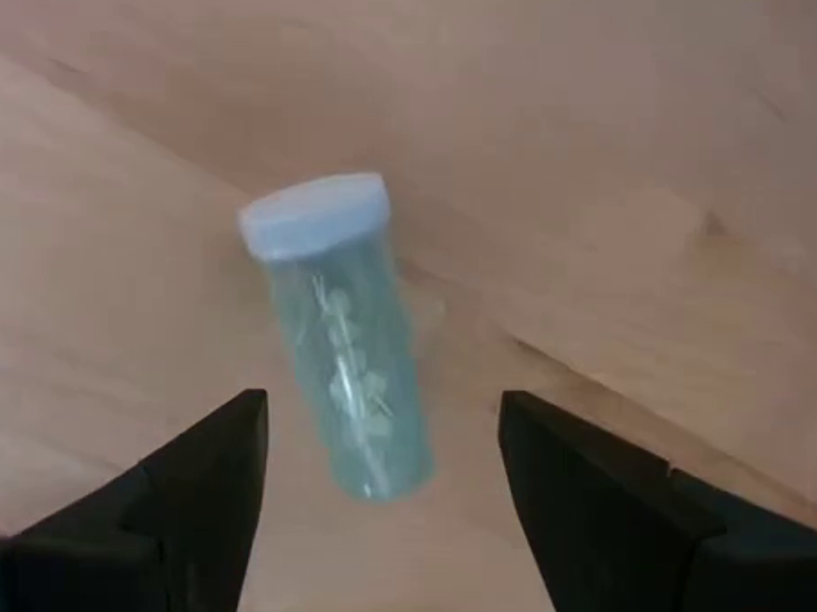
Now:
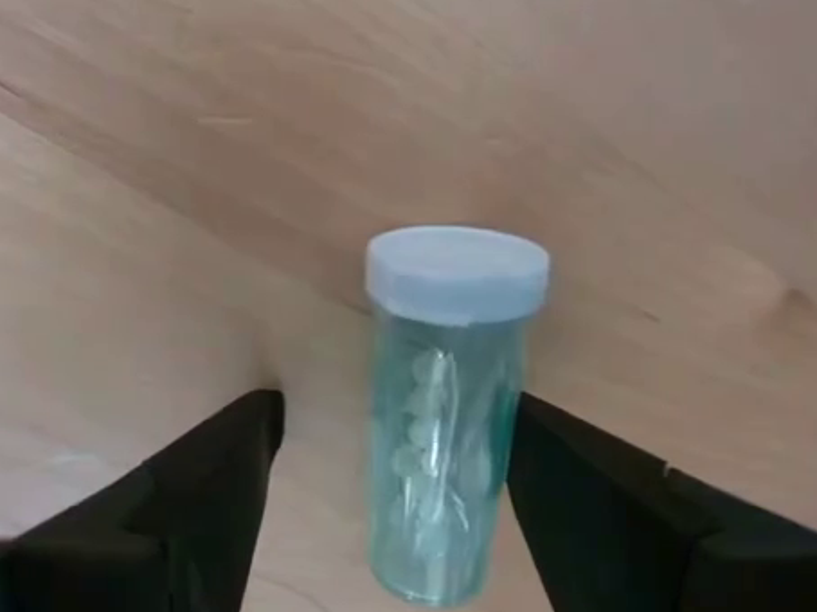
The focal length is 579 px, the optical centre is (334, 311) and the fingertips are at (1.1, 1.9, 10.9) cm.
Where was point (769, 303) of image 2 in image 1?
[692, 232]
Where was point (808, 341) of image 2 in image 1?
[728, 265]
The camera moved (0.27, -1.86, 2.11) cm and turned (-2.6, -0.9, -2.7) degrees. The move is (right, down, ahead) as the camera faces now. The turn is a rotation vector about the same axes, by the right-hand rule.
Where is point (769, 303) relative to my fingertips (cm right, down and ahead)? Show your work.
Same point in image 1: (692, 232)
Lens distortion: small
Corrected for the turn = (692, 232) rotated by (2.6, 0.9, 2.7) degrees = (711, 222)
Disparity in y = 222 − 303 = -81 px
Pixels from centre = 222 − 311 = -89 px
Depth = (focal length × move down − pixels from centre × move ahead) ÷ disparity = (579 × (-1.86) − (-89) × 2.11) ÷ (-81) = (-1076.94 − (-187.79)) ÷ (-81) = -889.15 ÷ (-81) = 11.0 cm
Right of the camera = (x − centre x) × depth ÷ focal length = (769 − 334) × 11.0 ÷ 579 = 8.3 cm
Down from the camera = (y − centre y) × depth ÷ focal length = (303 − 311) × 11.0 ÷ 579 = -0.2 cm
From the fingertips = (right, down, depth) − fingertips = (8.3, -0.2, 11.0) − (1.1, 1.9, 10.9) = (7.2, -2.1, 0.1) cm
Between the fingers? no
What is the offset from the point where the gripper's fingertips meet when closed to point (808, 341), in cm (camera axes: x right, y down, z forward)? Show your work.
Same point in image 1: (728, 265)
Lens distortion: small
Corrected for the turn = (728, 265) rotated by (2.6, 0.9, 2.7) degrees = (745, 257)
Disparity in y = 257 − 341 = -84 px
Pixels from centre = 257 − 311 = -54 px
Depth = (focal length × move down − pixels from centre × move ahead) ÷ disparity = (579 × (-1.86) − (-54) × 2.11) ÷ (-84) = (-1076.94 − (-113.94)) ÷ (-84) = -963 ÷ (-84) = 11.5 cm
Right of the camera ≈ 9.6 cm
Down from the camera ≈ 0.6 cm
From the fingertips = (right, down, depth) − fingertips = (9.6, 0.6, 11.5) − (1.1, 1.9, 10.9) = (8.5, -1.3, 0.6) cm
Between the fingers? no
